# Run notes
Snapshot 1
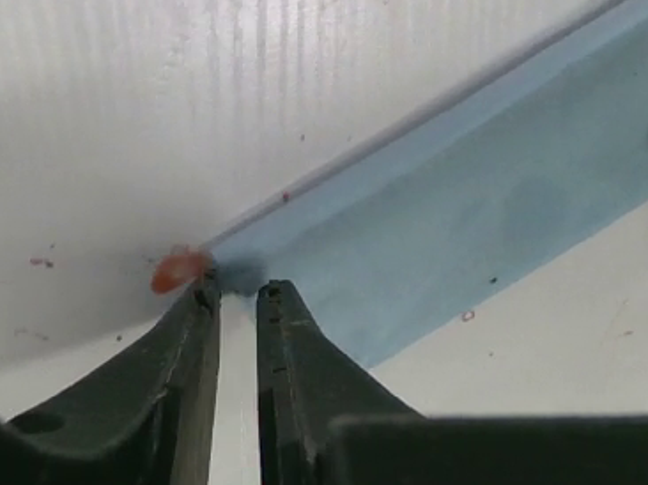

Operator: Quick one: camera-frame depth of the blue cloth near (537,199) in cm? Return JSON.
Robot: {"answer_cm": 17.9}
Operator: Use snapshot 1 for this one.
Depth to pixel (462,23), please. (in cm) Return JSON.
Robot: {"answer_cm": 14.4}
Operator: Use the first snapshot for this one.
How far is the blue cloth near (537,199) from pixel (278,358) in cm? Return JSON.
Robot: {"answer_cm": 10.4}
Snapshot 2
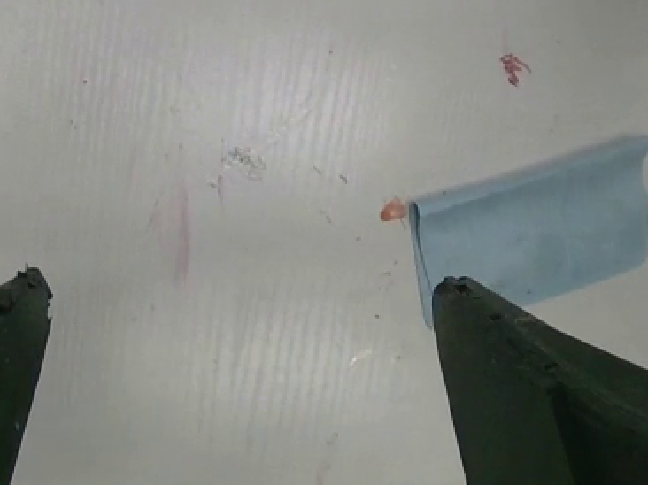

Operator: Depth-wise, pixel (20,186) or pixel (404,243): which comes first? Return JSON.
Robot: {"answer": "pixel (20,186)"}
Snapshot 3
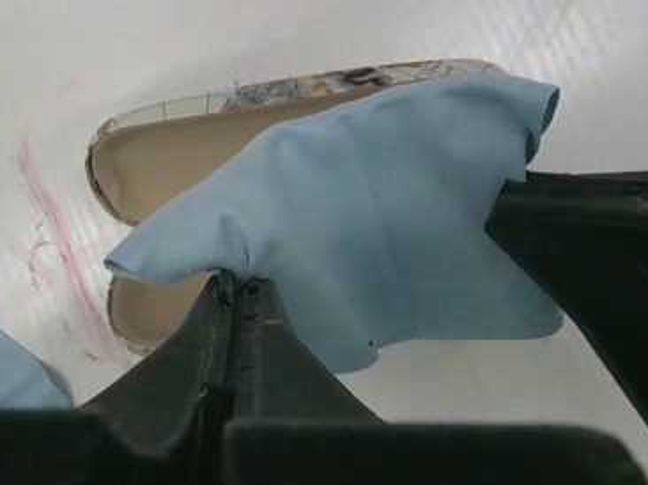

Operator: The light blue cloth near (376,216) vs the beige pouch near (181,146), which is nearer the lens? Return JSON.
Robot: {"answer": "light blue cloth"}
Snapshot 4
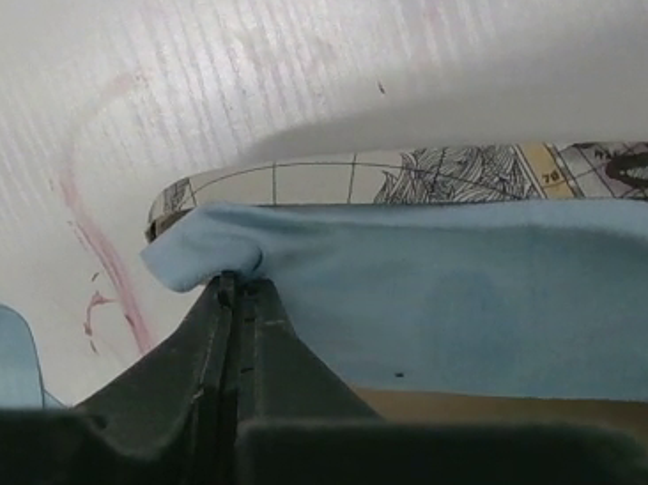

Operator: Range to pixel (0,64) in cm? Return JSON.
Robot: {"answer_cm": 19.0}
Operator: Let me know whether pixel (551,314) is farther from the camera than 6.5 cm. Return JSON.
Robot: {"answer": true}
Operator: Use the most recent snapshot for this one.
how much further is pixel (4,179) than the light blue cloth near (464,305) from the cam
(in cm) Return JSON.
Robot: {"answer_cm": 3.9}
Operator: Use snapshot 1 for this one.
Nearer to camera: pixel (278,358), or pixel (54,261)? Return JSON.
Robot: {"answer": "pixel (278,358)"}
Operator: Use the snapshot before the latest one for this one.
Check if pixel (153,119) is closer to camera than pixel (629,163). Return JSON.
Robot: {"answer": true}
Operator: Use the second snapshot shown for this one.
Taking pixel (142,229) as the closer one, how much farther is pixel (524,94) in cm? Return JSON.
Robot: {"answer_cm": 7.5}
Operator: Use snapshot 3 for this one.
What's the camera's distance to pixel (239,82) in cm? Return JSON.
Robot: {"answer_cm": 28.4}
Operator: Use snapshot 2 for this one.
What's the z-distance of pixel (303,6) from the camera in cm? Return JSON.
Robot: {"answer_cm": 27.9}
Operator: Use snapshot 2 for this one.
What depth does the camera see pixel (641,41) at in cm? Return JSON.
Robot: {"answer_cm": 36.5}
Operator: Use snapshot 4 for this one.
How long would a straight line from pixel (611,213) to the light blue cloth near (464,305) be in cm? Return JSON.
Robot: {"answer_cm": 4.0}
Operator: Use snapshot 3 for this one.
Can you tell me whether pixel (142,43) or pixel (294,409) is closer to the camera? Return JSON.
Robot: {"answer": "pixel (294,409)"}
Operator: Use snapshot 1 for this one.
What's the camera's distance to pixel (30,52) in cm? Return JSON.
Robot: {"answer_cm": 11.1}
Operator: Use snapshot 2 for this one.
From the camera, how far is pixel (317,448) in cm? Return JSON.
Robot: {"answer_cm": 30.2}
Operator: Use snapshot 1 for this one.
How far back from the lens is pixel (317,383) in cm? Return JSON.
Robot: {"answer_cm": 8.9}
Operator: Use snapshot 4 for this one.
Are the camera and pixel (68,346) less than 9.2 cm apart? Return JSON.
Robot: {"answer": false}
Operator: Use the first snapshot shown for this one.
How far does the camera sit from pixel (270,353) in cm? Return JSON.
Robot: {"answer_cm": 10.2}
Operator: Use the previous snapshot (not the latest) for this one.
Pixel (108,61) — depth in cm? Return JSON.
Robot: {"answer_cm": 28.2}
